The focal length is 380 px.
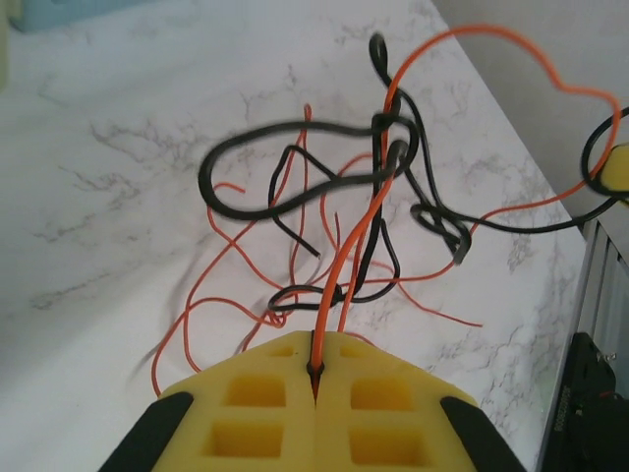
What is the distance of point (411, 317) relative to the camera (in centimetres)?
27.1

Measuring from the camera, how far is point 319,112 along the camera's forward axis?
279mm

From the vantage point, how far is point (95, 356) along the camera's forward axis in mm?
159

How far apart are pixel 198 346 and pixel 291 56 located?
21.0 centimetres

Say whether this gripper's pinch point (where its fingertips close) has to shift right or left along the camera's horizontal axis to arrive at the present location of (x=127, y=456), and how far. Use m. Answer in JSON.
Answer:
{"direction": "left", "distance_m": 0.026}

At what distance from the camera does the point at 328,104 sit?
285 mm

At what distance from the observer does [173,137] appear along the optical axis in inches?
8.16

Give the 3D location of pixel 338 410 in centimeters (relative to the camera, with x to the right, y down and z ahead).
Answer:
(0.4, 2.8, 6.1)

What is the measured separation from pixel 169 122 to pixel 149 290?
9.2 centimetres

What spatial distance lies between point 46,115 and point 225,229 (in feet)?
0.32

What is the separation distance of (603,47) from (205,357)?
20.57 inches

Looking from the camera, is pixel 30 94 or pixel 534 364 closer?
pixel 30 94

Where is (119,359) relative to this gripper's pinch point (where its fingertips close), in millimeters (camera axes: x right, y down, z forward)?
(-84, 24, 68)

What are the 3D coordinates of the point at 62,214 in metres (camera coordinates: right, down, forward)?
(-0.110, -0.009, 0.167)

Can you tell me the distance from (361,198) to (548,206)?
30.5 cm

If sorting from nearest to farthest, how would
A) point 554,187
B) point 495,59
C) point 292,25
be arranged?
point 292,25, point 495,59, point 554,187

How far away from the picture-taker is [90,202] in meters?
0.17

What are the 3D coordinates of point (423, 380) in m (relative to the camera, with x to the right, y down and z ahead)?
(0.020, 0.026, 0.069)

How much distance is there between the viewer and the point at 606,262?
508mm

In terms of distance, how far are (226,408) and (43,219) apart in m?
0.15

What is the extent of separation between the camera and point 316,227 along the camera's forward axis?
246mm

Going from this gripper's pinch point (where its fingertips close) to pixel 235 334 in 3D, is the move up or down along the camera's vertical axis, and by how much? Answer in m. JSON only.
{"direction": "down", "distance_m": 0.021}

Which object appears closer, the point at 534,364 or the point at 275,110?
the point at 275,110

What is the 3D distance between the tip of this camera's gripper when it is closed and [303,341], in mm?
12

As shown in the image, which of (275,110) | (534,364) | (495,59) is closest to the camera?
(275,110)

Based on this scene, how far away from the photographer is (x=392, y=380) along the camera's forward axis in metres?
0.07

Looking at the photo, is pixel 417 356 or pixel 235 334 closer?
pixel 235 334
